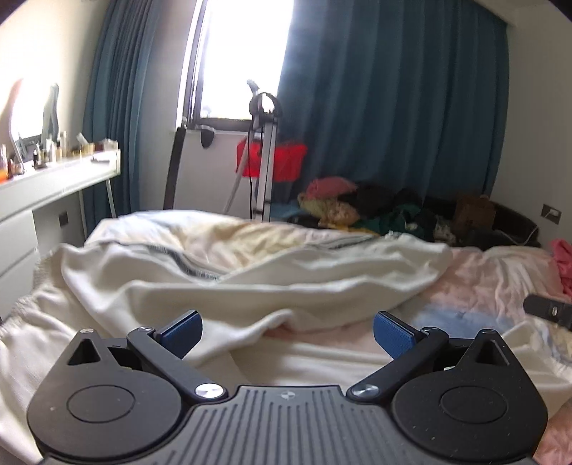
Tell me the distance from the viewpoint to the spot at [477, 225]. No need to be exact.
The spot at [477, 225] has a depth from the camera of 146 cm.

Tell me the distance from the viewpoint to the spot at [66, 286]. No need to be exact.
The spot at [66, 286] has a depth from the camera of 31 cm.

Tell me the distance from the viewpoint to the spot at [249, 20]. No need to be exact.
The spot at [249, 20] has a depth from the camera of 132 cm.

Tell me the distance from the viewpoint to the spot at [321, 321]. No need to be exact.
The spot at [321, 321] has a depth from the camera of 40 cm.

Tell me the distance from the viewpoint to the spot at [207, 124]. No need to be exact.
The spot at [207, 124] has a depth from the camera of 163 cm.

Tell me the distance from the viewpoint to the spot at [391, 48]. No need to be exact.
The spot at [391, 48] has a depth from the camera of 128 cm.

